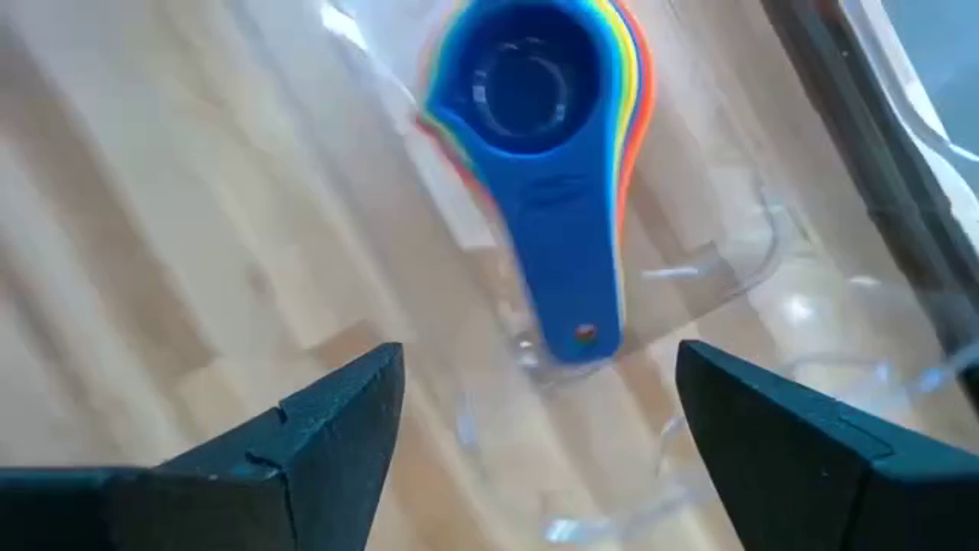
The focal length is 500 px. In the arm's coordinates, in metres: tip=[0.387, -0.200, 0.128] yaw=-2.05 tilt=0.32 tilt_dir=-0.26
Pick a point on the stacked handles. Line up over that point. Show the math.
Stacked handles: pixel (569, 262)
Where the gripper would land: (543, 319)
Offset right in the image ≈ 0.010 m
Offset up in the image ≈ 0.021 m
Image right, in the arm's axes = (cos(yaw), sin(yaw)) = (cos(-2.05), sin(-2.05)) = (-0.461, -0.887)
Image up, in the arm's axes = (-sin(yaw), cos(yaw)) = (0.887, -0.461)
Move = offset right × image right + offset up × image up = 0.010 × (-0.461, -0.887) + 0.021 × (0.887, -0.461) = (0.014, -0.019) m
New position = tip + move = (0.387, -0.200) + (0.014, -0.019) = (0.401, -0.219) m
Distance to move = √(0.014² + (-0.019)²) = 0.024 m
Lined up before the move (within 0.02 m)? 0.024 ≥ 0.02, so no
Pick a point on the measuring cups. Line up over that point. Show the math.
Measuring cups: pixel (526, 92)
Where the gripper would land: (543, 319)
Offset right in the image ≈ -0.006 m
Offset up in the image ≈ 0.076 m
Image right, in the arm's axes = (cos(yaw), sin(yaw)) = (cos(-2.05), sin(-2.05)) = (-0.461, -0.887)
Image up, in the arm's axes = (-sin(yaw), cos(yaw)) = (0.887, -0.461)
Move = offset right × image right + offset up × image up = -0.006 × (-0.461, -0.887) + 0.076 × (0.887, -0.461) = (0.070, -0.030) m
New position = tip + move = (0.387, -0.200) + (0.070, -0.030) = (0.457, -0.230) m
Distance to move = √(0.070² + (-0.030)²) = 0.076 m
Lined up before the move (within 0.02 m)? 0.076 ≥ 0.02, so no
